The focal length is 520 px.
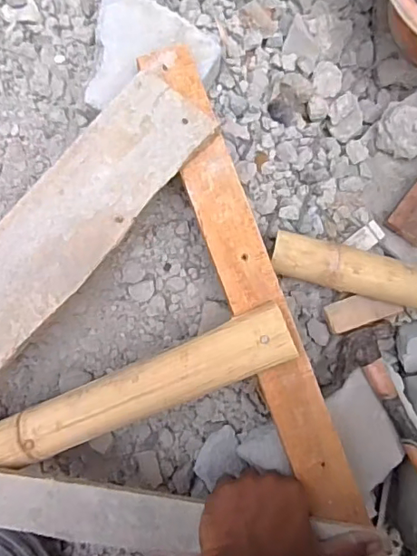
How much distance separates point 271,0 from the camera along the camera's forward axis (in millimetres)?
700

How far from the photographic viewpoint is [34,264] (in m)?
0.529

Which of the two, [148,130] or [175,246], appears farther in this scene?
[175,246]

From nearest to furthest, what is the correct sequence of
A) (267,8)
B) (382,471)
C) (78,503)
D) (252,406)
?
1. (78,503)
2. (382,471)
3. (252,406)
4. (267,8)

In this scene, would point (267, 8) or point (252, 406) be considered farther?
point (267, 8)

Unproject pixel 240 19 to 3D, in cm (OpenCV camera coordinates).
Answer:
(4.6, -33.4, 67.8)

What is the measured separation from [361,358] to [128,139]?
34.8cm

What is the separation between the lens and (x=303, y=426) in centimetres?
52.8

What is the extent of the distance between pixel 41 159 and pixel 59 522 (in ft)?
1.330

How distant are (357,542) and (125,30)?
597 millimetres

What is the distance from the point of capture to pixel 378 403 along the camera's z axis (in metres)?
0.591

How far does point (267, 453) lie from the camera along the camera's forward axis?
1.882 feet

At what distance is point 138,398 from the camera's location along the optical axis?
51.3 centimetres

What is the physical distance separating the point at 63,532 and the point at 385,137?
56.9 centimetres

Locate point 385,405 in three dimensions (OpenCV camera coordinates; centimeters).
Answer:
(20.7, 14.7, 57.9)

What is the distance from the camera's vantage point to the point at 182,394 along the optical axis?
516 millimetres

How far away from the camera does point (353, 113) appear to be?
672 mm

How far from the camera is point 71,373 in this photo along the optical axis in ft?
2.121

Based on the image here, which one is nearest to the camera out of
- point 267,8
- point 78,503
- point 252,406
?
point 78,503

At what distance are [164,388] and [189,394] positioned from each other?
26 millimetres

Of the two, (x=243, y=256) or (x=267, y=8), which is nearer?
(x=243, y=256)

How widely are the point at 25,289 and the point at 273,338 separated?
0.814 ft

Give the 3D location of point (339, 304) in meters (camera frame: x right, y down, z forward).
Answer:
(0.161, 0.033, 0.615)
